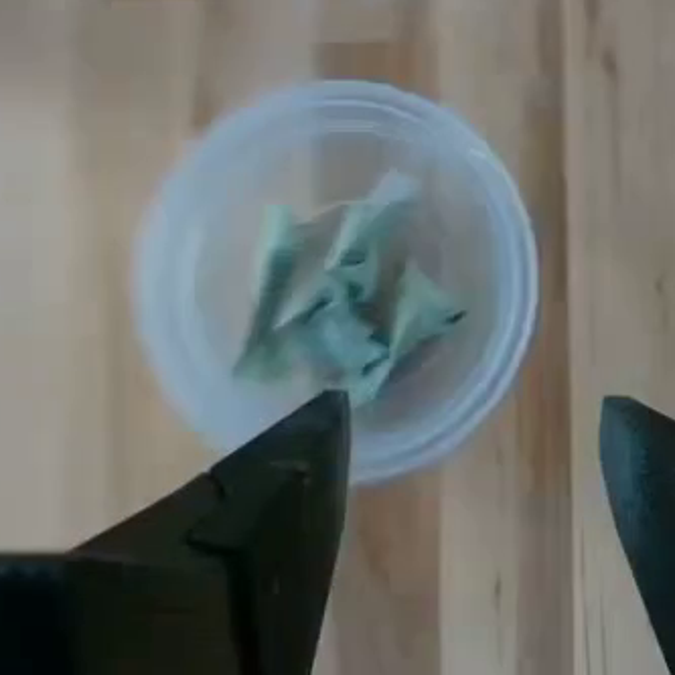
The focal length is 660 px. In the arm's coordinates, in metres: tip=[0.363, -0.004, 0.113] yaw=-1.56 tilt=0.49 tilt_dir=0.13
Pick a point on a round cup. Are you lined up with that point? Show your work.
Round cup: at (303, 151)
Spot straight below the gripper: (480, 418)
Gap right in the image: about -0.060 m
Gap up in the image: about 0.094 m
Image right, in the arm's axes = (cos(yaw), sin(yaw)) = (cos(-1.56), sin(-1.56)) = (0.011, -1.000)
Image up, in the arm's axes = (-sin(yaw), cos(yaw)) = (1.000, 0.011)
Move = gap right * image right + gap up * image up = -0.060 * (0.011, -1.000) + 0.094 * (1.000, 0.011) = (0.093, 0.061) m
Goal = tip + move = (0.363, -0.004) + (0.093, 0.061) = (0.456, 0.057) m
Length of the move = sqrt(0.093^2 + 0.061^2) = 0.111 m
Lined up (within 0.02 m)? 0.111 >= 0.02, so no
